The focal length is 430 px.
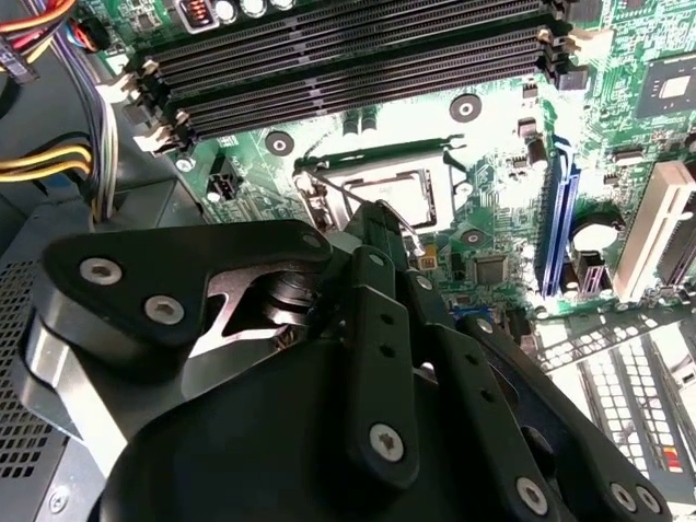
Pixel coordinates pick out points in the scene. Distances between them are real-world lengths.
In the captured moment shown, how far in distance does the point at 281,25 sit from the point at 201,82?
0.037 m

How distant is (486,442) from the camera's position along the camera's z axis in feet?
0.232

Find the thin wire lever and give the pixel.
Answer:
(359, 201)

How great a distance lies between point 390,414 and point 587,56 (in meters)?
0.121

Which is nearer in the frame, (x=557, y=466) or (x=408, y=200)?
(x=557, y=466)

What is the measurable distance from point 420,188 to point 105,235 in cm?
13.6

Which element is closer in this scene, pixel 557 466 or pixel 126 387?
pixel 126 387

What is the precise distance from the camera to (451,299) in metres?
0.265

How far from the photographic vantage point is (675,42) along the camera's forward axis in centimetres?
14.1

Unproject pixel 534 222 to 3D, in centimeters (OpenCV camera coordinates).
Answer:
(9.2, -1.9, 21.1)

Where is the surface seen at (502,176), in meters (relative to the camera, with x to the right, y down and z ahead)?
(0.068, -0.037, 0.189)

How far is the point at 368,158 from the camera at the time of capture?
18.4cm

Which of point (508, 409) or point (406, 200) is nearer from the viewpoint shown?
point (508, 409)

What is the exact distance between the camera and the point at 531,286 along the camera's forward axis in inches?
9.94

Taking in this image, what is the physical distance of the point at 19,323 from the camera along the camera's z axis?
17.5 cm

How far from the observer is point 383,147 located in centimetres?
18.0

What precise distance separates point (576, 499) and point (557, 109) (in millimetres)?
136

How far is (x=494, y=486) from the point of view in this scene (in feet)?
0.212
